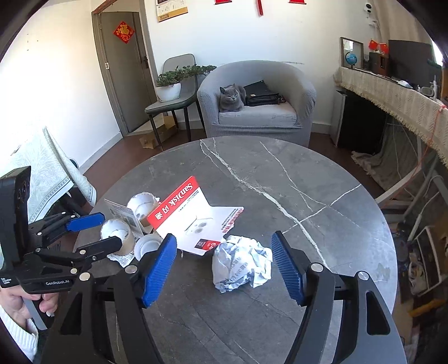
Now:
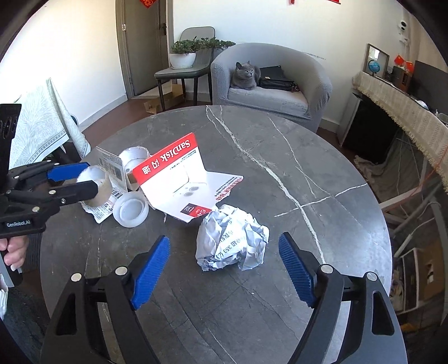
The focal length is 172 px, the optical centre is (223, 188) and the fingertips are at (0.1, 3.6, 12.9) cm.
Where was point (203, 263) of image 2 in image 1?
[220, 287]
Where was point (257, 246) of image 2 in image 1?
[263, 266]
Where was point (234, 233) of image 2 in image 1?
[242, 259]
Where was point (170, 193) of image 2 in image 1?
[183, 232]
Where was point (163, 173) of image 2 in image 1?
[174, 216]
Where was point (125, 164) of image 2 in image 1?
[135, 210]
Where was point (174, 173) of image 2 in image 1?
[183, 214]
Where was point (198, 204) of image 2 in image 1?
[208, 239]
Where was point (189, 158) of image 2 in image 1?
[194, 198]
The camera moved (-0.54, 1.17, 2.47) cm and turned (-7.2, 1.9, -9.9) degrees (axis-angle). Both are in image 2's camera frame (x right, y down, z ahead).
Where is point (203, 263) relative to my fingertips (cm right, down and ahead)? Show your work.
In image 1: (220, 287)
Lens distortion: too large to triangulate
Depth by eye ≈ 11.7 cm
Right of the camera ≈ -1.5 cm
Down from the camera ≈ 5.5 cm
Offset = (right, down, depth) − fingertips = (-1.5, 5.5, 11.7) − (0.1, 3.6, 12.9) = (-1.6, 1.9, -1.2) cm
If I closed now, would that point be between the fingertips? maybe
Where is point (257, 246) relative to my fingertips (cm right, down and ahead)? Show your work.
In image 1: (263, 266)
Lens distortion: small
With the camera's turn undone = (263, 266) rotated by (7.2, -1.9, 9.9) degrees = (244, 246)
Disparity in x = 244 − 257 = -13 px
Pixels from centre = 244 − 223 = 21 px
Depth = (focal length × move right − pixels from centre × move ahead) / disparity = (172 × (-0.54) − 21 × 2.47) / (-13) = (-92.88 − 51.87) / (-13) = -144.75 / (-13) = 11.1 cm
Right of the camera ≈ 2.3 cm
Down from the camera ≈ 4.0 cm
Offset = (right, down, depth) − fingertips = (2.3, 4.0, 11.1) − (0.1, 3.6, 12.9) = (2.2, 0.4, -1.8) cm
If I closed now, would that point be between the fingertips? maybe
